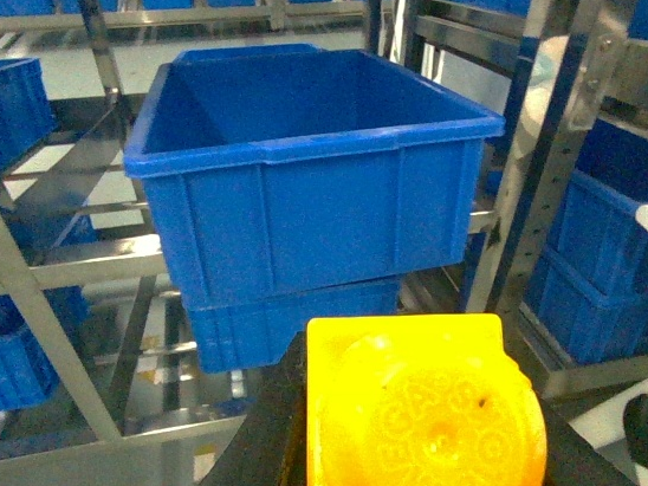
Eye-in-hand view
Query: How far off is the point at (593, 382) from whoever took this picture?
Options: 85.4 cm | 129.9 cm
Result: 85.4 cm
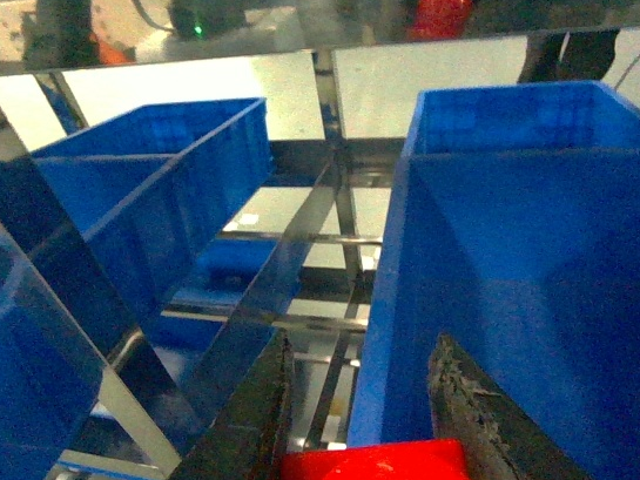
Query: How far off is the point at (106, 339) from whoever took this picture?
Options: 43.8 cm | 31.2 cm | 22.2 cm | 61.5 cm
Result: 31.2 cm
